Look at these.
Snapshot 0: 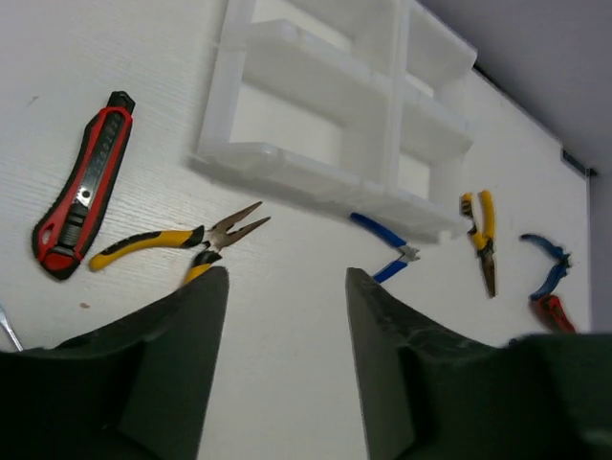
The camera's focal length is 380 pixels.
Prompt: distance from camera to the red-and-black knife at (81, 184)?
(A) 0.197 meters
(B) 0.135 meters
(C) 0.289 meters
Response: C

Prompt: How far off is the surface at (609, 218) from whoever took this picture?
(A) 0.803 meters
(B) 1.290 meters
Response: A

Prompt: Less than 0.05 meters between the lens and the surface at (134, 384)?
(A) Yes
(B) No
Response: B

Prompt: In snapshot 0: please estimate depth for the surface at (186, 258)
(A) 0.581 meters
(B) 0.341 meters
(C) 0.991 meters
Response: B

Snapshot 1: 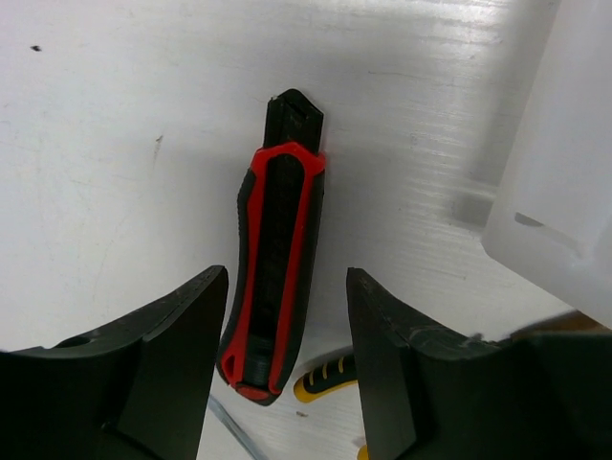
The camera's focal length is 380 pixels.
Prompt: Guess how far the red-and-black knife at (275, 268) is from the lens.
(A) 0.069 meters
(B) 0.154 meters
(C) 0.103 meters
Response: B

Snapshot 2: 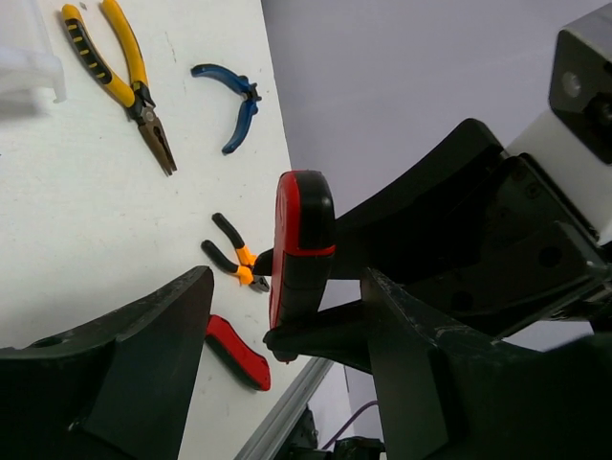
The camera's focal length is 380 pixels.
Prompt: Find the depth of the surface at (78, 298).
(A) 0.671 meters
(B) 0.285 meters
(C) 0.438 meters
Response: B

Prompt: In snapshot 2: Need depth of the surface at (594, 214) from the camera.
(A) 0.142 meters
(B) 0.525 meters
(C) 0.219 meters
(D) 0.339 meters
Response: A

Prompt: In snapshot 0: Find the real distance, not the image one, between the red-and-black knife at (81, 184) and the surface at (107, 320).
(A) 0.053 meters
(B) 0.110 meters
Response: B

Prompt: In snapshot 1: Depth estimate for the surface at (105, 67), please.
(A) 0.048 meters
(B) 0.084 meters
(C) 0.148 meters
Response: C

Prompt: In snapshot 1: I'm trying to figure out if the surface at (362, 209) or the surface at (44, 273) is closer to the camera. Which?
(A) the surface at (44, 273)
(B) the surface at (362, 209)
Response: B

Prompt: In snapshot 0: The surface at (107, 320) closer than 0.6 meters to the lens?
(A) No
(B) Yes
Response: B

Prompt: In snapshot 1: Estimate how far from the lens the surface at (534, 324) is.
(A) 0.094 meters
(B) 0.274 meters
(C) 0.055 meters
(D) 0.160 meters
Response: D

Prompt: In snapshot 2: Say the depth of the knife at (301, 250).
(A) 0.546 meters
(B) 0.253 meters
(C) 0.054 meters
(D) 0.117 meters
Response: D

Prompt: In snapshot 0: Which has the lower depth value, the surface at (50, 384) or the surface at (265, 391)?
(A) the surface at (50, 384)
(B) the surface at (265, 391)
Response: A

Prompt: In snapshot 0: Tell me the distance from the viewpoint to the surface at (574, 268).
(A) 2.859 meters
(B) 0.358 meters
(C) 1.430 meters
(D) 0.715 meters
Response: D

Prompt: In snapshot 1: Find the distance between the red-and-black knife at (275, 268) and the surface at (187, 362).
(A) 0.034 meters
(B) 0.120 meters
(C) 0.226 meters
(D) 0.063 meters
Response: D

